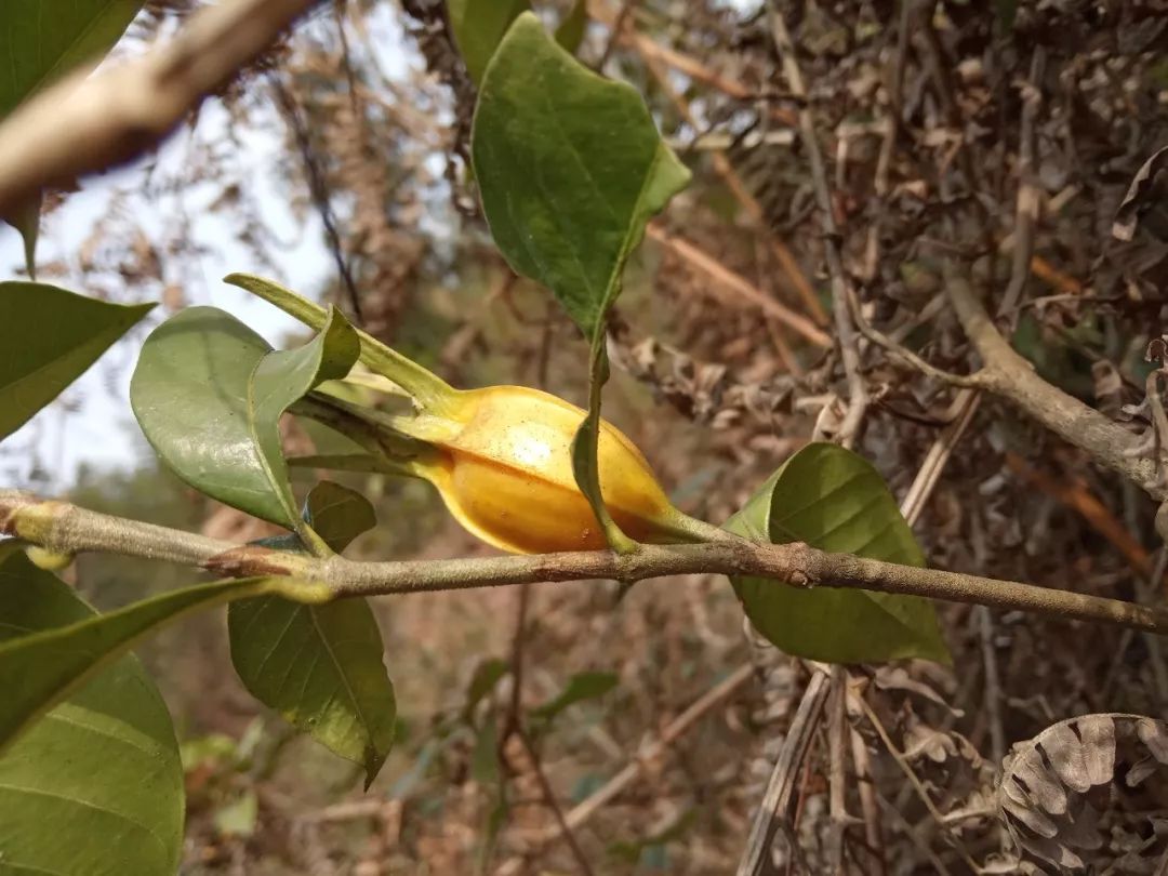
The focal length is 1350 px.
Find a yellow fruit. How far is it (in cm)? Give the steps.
Pixel: (536, 476)
Opposite edges: (403, 426), (684, 525)
Size in the image = sqrt((684 - 403)**2 + (525 - 426)**2) = 298 px
Actual size ~ 3.1 cm
Depth = focal length * actual size / size in the image = 1350 * 3.1 / 298 = 14.0 cm
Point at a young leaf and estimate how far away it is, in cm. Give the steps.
Pixel: (569, 195)
Opposite edges: (536, 17), (625, 551)
Size in the image = sqrt((625 - 536)**2 + (551 - 17)**2) = 541 px
Actual size ~ 4.9 cm
Depth = focal length * actual size / size in the image = 1350 * 4.9 / 541 = 12.2 cm
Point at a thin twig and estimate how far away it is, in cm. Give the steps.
Pixel: (831, 241)
Opposite edges: (774, 2), (855, 440)
Size in the image = sqrt((855 - 774)**2 + (440 - 2)**2) = 445 px
Actual size ~ 6.6 cm
Depth = focal length * actual size / size in the image = 1350 * 6.6 / 445 = 20.0 cm
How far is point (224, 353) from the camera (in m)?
0.153
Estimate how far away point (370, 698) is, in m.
0.162
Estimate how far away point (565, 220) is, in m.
0.125
